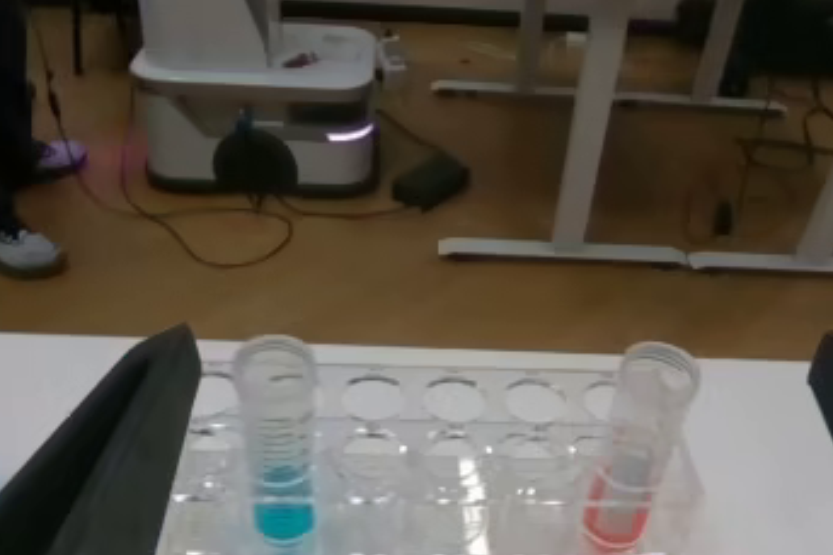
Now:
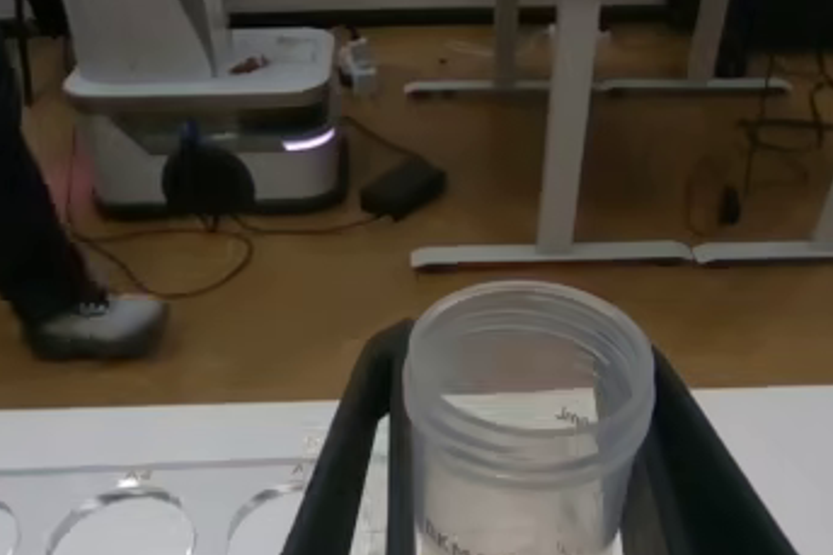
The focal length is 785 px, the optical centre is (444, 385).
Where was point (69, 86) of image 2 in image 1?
[134, 68]
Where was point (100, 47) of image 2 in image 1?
[167, 34]
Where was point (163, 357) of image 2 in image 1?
[218, 319]
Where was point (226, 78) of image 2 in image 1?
[279, 71]
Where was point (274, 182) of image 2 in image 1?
[315, 168]
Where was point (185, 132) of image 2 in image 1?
[240, 117]
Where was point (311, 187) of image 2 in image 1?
[348, 175]
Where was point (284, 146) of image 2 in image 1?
[327, 137]
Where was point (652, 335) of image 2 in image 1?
[649, 330]
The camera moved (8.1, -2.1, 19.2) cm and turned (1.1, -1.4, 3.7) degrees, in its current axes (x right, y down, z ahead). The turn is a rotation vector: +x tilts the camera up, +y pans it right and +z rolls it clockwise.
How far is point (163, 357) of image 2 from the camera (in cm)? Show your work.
In image 1: (218, 319)
Lens distortion: small
Corrected for the turn = (218, 319) rotated by (-1.1, 1.4, -3.7) degrees = (236, 349)
Disparity in x = 236 - 163 = 73 px
Pixels from centre = 236 - 444 = -208 px
Depth = (focal length * move right - pixels from centre * move ahead) / disparity = (785 * 8.1 - (-208) * 19.2) / 73 = (6358.5 - (-3993.6)) / 73 = 10352.1 / 73 = 141.8 cm
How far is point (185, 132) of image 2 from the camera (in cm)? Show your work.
In image 1: (240, 117)
Lens distortion: small
Corrected for the turn = (240, 117) rotated by (-1.1, 1.4, -3.7) degrees = (245, 148)
Disparity in x = 245 - 185 = 60 px
Pixels from centre = 245 - 444 = -199 px
Depth = (focal length * move right - pixels from centre * move ahead) / disparity = (785 * 8.1 - (-199) * 19.2) / 60 = (6358.5 - (-3820.8)) / 60 = 10179.3 / 60 = 169.7 cm
